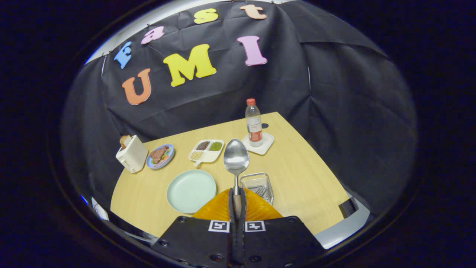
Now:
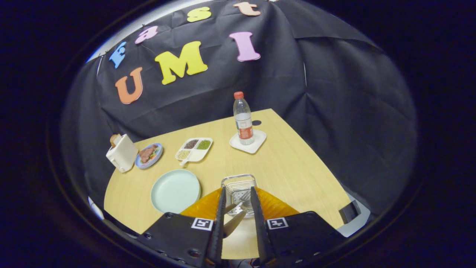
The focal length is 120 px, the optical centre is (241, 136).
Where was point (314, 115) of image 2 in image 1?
[317, 118]
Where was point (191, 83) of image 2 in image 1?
[200, 85]
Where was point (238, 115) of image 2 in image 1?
[249, 119]
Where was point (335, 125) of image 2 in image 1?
[337, 127]
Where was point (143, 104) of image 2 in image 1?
[152, 105]
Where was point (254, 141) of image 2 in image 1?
[263, 143]
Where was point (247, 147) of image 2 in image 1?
[256, 148]
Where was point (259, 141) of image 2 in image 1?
[268, 143]
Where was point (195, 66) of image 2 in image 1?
[204, 69]
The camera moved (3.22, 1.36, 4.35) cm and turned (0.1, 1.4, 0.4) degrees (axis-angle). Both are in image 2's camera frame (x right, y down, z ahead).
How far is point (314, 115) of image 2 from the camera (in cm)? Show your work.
Match in image 1: (317, 118)
Lens distortion: too large to triangulate
Depth ≈ 81.3 cm
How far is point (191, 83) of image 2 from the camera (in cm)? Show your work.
Match in image 1: (200, 85)
Lens distortion: too large to triangulate
Depth ≈ 70.4 cm
